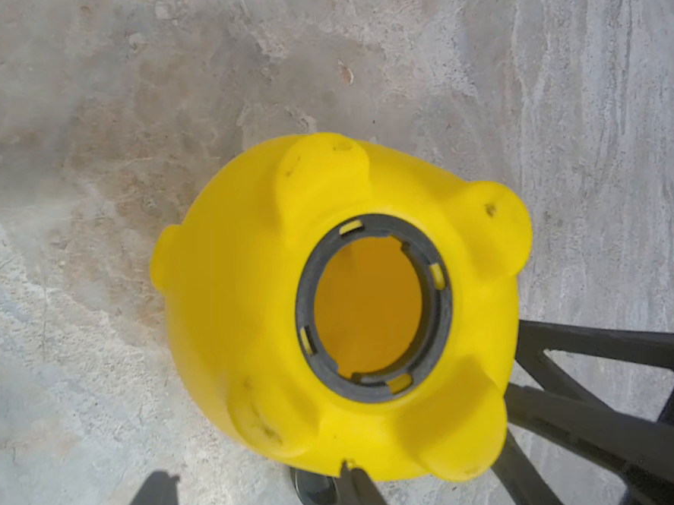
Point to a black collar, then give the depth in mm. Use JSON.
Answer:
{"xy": [437, 309], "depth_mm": 149}

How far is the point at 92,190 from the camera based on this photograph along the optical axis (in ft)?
0.573

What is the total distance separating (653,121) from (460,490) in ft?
0.969

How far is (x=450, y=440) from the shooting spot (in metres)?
0.136

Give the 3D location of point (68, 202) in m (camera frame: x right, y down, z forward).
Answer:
(-0.097, -0.017, 0.170)

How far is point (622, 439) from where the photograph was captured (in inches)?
6.82

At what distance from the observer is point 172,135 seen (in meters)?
0.192

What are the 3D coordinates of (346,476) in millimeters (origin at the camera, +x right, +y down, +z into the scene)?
(1, 36, 95)

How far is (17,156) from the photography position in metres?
0.159

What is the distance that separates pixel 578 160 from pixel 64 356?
0.323 m

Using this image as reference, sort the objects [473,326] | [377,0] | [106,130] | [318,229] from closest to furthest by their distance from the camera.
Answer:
[318,229], [473,326], [106,130], [377,0]

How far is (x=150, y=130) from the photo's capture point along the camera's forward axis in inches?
7.34

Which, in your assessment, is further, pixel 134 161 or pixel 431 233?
pixel 134 161

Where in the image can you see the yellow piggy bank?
[247,320]

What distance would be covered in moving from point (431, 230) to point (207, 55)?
117mm

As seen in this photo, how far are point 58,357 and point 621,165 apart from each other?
1.232ft

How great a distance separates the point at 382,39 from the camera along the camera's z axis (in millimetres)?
253

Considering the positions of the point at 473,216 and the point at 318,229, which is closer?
the point at 318,229

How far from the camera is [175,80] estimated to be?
0.626 feet
